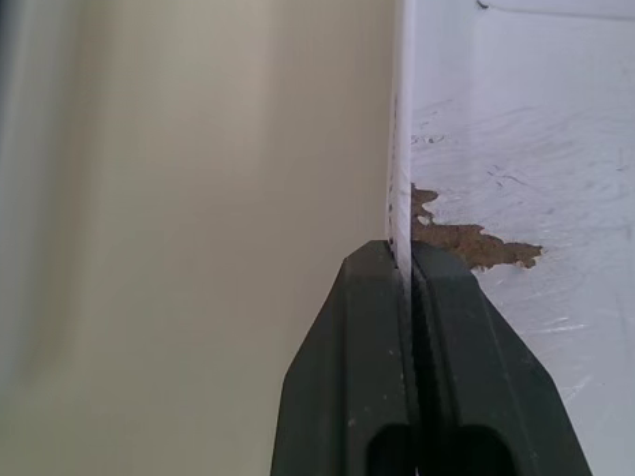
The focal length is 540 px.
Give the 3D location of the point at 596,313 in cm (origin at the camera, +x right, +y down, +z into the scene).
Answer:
(6.1, 1.7, 11.6)

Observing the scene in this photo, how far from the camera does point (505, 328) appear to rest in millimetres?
68

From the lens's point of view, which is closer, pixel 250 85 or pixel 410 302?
pixel 410 302

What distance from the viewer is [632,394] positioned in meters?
0.12

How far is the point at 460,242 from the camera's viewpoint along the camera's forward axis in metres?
0.12

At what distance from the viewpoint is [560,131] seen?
120mm

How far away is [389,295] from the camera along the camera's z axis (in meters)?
0.07

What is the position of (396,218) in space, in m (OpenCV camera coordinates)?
(0.014, -0.003, 0.093)

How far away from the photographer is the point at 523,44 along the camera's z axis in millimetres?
122

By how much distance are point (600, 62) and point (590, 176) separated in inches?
1.13

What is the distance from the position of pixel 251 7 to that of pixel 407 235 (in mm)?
86

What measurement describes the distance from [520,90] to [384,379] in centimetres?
8.7

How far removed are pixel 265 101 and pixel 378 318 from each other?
85 mm

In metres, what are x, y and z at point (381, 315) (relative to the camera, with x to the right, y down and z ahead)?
(0.008, 0.010, 0.070)

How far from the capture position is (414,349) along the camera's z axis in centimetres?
7.2

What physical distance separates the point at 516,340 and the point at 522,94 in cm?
7.4

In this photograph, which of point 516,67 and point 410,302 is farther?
point 516,67

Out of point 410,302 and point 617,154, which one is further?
point 617,154

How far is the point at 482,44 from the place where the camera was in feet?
0.40

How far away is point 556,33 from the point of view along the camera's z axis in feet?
0.40

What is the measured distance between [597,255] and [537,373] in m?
0.06
